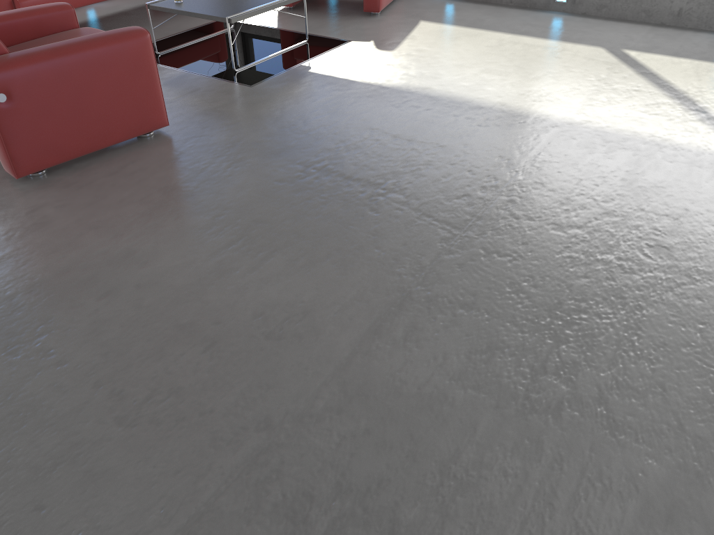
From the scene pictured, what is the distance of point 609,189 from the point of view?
3.42 metres

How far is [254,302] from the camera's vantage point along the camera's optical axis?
2664 millimetres

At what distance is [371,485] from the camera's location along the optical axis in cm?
193

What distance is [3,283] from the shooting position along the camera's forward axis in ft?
9.20

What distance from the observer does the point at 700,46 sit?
5.47 metres

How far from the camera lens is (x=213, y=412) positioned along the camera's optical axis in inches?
85.7

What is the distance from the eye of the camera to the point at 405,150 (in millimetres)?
3854

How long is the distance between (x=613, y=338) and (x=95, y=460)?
1.95 metres

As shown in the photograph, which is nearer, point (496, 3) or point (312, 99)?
point (312, 99)

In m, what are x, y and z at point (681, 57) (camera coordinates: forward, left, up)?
(5.23, -2.75, 1.78)

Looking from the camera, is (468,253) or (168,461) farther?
(468,253)

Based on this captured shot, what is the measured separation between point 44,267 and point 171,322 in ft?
2.63

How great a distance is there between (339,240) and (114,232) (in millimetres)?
1155

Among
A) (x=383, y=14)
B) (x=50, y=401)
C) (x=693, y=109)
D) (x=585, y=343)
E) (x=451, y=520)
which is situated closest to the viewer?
(x=451, y=520)

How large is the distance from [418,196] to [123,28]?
6.80 feet

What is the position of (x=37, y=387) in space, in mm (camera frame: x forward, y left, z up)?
(2282, 1180, -444)

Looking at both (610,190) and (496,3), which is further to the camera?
(496,3)

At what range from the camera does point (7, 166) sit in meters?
3.51

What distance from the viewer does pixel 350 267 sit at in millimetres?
2865

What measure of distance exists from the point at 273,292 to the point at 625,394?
1.46 metres

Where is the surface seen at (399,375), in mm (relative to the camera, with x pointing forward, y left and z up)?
(2306, -157, -402)

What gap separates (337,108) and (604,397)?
2934 mm

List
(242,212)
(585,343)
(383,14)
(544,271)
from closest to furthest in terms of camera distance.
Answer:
(585,343) < (544,271) < (242,212) < (383,14)
